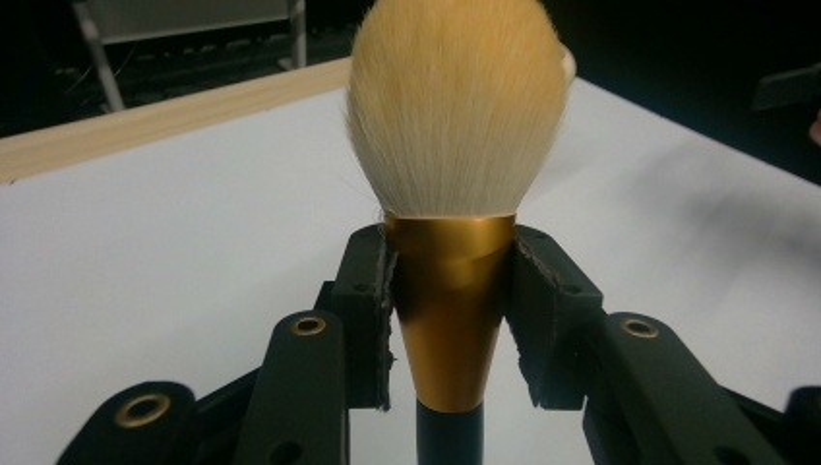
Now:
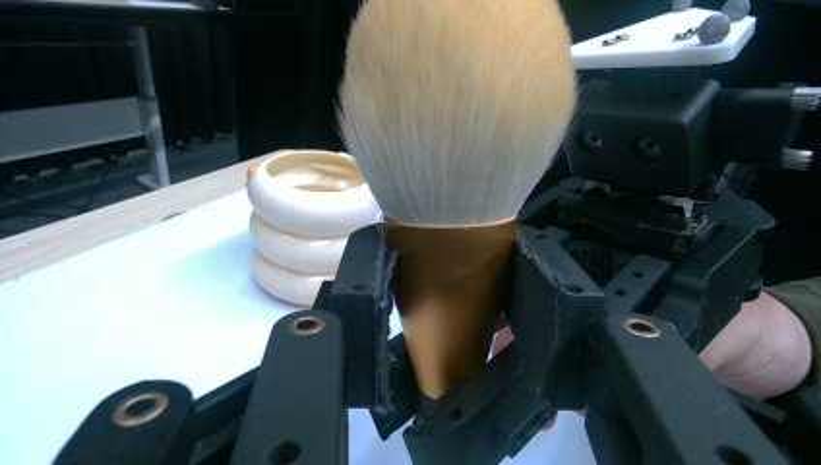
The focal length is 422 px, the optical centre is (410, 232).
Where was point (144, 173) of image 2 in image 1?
[284, 57]
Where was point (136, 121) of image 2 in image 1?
[282, 3]
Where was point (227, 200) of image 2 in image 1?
hidden
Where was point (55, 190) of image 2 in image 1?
[213, 65]
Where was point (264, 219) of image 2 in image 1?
hidden
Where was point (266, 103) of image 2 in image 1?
out of view
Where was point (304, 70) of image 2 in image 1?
out of view
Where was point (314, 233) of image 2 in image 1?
hidden
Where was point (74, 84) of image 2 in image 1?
out of view
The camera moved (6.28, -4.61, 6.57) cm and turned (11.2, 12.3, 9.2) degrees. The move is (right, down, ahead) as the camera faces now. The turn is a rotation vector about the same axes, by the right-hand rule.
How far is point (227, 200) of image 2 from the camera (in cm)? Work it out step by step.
In image 1: hidden, so can't triangulate
Depth by eye ≈ 45.5 cm
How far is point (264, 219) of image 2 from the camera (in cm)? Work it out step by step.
In image 1: hidden, so can't triangulate
Depth by eye ≈ 30.6 cm
